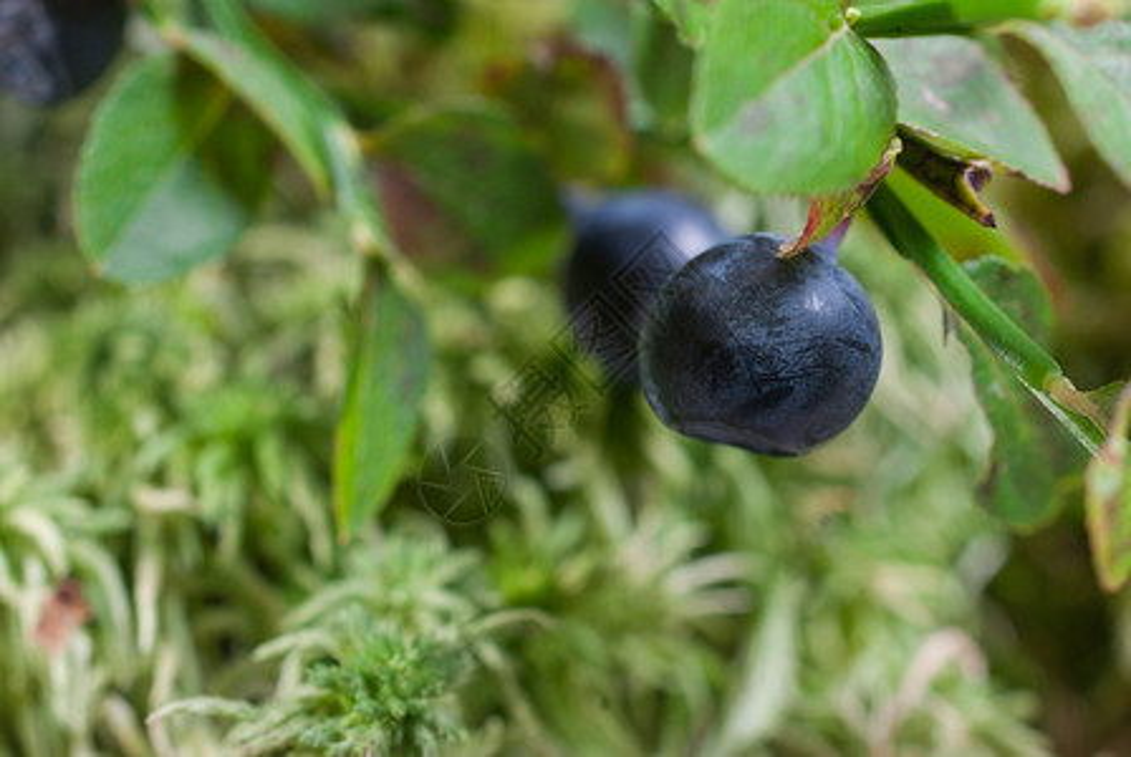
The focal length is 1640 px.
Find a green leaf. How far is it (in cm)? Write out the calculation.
Position in the image: (379, 399)
Edges: (352, 533), (395, 286)
Size in pixels = √((395 − 352)² + (533 − 286)²) = 251 px
Actual size ≈ 1.1 cm
Depth = focal length × actual size / size in pixels = 1640 × 1.1 / 251 = 7.2 cm
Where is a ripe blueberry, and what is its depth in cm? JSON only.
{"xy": [761, 346], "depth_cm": 5.6}
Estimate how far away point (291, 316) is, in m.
0.095
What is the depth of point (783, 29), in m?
0.051
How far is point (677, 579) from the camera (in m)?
0.087
